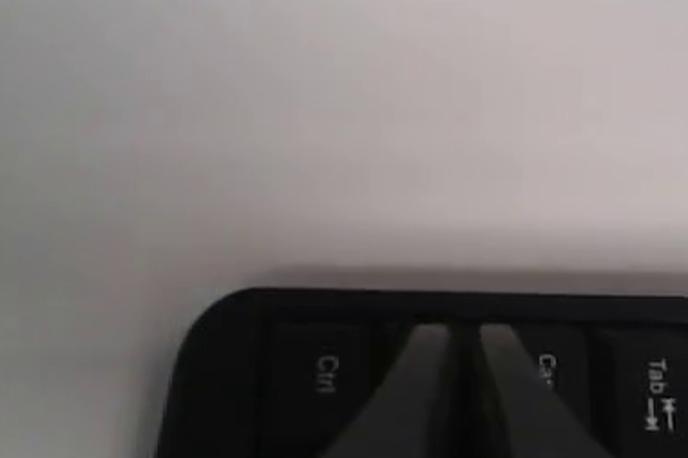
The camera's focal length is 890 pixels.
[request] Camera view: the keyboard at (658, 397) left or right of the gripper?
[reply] Right.
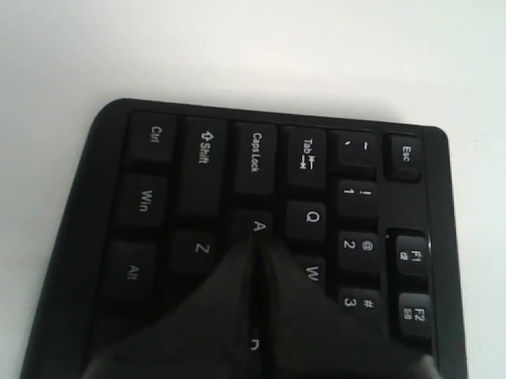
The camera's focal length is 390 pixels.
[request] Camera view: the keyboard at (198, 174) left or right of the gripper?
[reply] Left.
